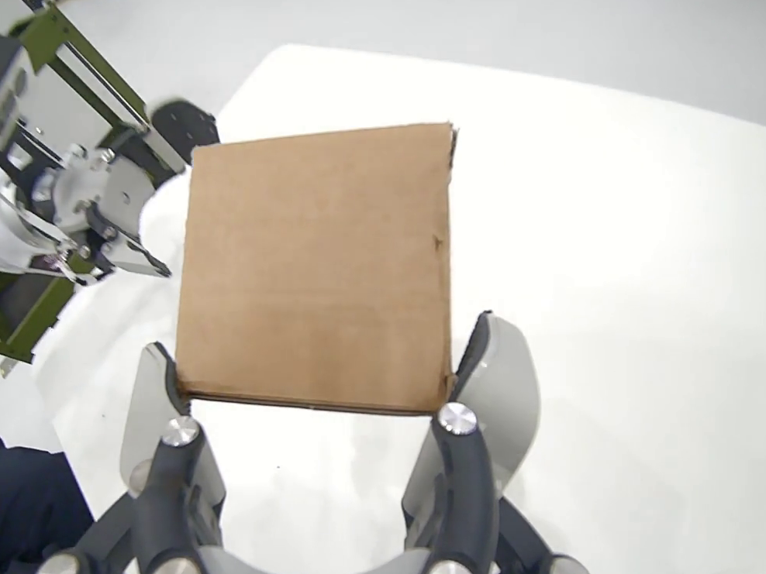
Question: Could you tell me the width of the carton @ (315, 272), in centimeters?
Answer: Around 7.8 centimeters, I'd say.

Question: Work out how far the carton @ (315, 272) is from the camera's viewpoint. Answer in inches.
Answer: I'd say 4.1 inches.

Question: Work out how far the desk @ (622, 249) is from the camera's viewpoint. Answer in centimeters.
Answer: That's 24.7 centimeters.

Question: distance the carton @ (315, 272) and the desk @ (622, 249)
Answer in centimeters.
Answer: Somewhere around 25.8 centimeters.

